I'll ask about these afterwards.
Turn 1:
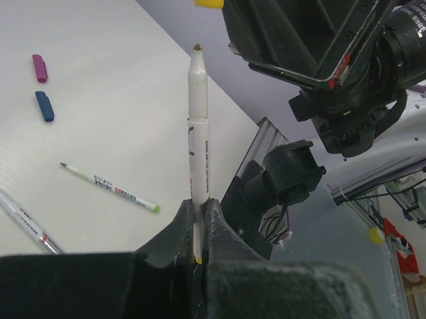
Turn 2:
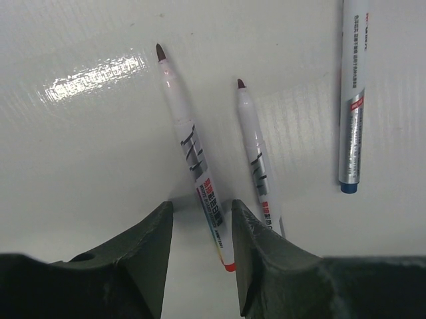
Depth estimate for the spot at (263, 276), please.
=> About 6.4 cm.
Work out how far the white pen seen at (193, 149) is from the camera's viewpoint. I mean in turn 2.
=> About 13.0 cm.
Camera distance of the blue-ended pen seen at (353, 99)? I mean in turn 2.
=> About 12.4 cm.
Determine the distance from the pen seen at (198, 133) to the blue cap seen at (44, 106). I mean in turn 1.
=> About 30.3 cm.
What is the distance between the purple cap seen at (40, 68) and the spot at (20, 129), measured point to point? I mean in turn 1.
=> About 10.1 cm.
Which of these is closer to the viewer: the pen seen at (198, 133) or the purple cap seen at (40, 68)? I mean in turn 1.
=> The pen.
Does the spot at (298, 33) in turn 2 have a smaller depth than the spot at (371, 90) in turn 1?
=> Yes.
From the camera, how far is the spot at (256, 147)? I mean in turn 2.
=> About 13.4 cm.
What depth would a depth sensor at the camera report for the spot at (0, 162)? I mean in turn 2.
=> About 13.2 cm.
